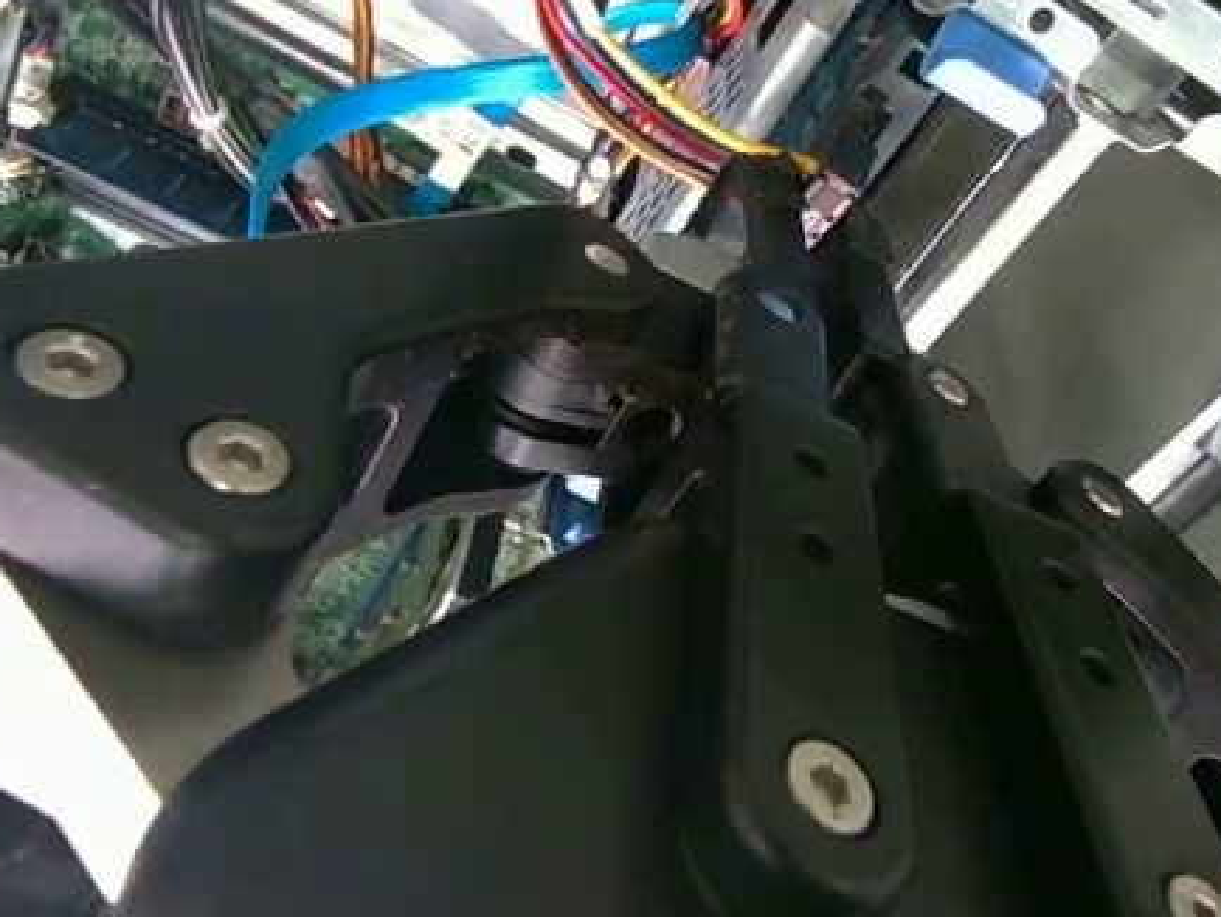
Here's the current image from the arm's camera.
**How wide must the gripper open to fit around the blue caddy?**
It measures about 1 cm.

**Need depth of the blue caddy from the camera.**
The blue caddy sits about 14 cm away.

